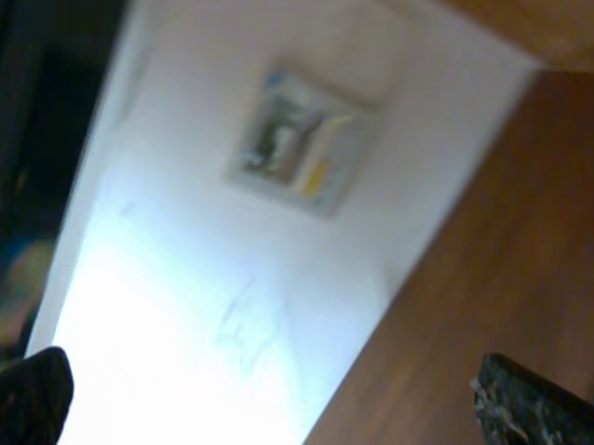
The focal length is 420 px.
Measured in 3D, the distance from pixel (105, 395) to pixel (470, 420) is 41.6 cm.
From the lens, pixel (402, 267) is about 53.9 cm away.
Taking depth into account, pixel (62, 110) and pixel (416, 46) are 37.8 cm apart.
